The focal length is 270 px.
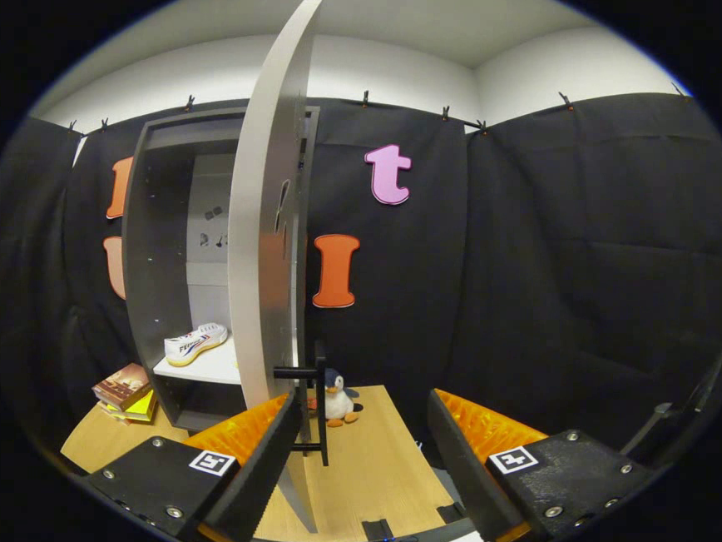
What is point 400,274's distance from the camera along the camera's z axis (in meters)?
1.031

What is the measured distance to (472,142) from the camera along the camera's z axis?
0.959 metres

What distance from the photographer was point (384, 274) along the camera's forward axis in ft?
3.359

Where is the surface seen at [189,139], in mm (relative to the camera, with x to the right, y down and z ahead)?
(-330, -295, 388)

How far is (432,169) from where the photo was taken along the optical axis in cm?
97.3

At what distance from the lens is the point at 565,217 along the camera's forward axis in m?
0.634

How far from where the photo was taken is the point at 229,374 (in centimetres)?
50.2

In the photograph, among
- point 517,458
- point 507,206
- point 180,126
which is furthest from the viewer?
point 507,206

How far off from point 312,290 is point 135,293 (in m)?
0.642

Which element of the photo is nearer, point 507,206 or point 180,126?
point 180,126

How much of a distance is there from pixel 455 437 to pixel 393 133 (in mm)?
1091

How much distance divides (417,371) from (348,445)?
1.819 feet

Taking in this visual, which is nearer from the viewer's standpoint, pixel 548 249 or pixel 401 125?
pixel 548 249

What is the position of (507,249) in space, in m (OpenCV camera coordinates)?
(0.521, -0.094, 0.870)

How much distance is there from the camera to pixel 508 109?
82.2cm

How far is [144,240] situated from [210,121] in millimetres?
311

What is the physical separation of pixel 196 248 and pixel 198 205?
0.480ft

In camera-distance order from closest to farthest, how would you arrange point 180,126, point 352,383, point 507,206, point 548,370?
point 180,126
point 548,370
point 507,206
point 352,383

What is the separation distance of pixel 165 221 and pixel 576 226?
110.5 cm

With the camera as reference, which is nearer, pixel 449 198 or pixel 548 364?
pixel 548 364

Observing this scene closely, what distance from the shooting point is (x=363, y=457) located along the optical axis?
589 millimetres

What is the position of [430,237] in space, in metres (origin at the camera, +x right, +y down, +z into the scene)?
(0.266, -0.148, 1.017)

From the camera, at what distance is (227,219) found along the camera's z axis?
70.6 cm
